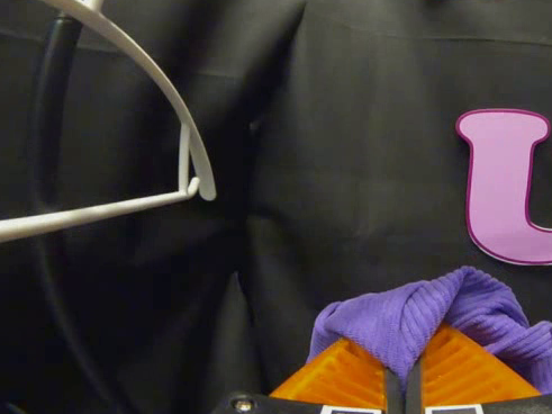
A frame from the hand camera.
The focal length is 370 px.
Camera-to-spot at pixel (x=448, y=241) range? (Unit: inches)
Answer:
18.7
Straight-line distance, the spot at pixel (x=295, y=21) to the spot at pixel (x=521, y=279)? (Unit: inches)
Answer:
22.4
Depth of the spot at pixel (x=295, y=21) from the viewer? (Unit: inches)
Answer:
18.8
